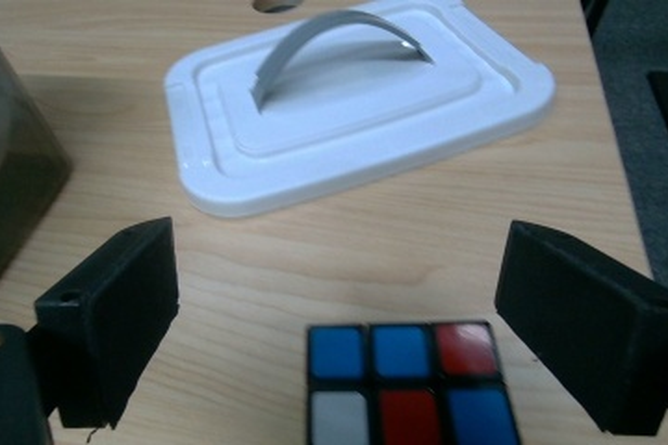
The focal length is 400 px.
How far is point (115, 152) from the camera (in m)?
0.27
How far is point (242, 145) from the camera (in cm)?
25.1
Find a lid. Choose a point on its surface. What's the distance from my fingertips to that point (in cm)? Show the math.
Where the fingertips would meet: pixel (328, 245), depth ≈ 11.2 cm
Lid: pixel (333, 101), depth ≈ 26.5 cm
Forward = object depth − fingertip depth = 26.5 − 11.2 = 15.3 cm
Right of the fingertips ≈ 1.5 cm
Down from the fingertips ≈ -8.6 cm
Total distance = √(forward² + right² + down²) = √(15.3² + 1.5² + (-8.6)²) = 17.6 cm
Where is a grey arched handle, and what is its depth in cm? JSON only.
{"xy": [333, 19], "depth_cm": 25.0}
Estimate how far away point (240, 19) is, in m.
0.36
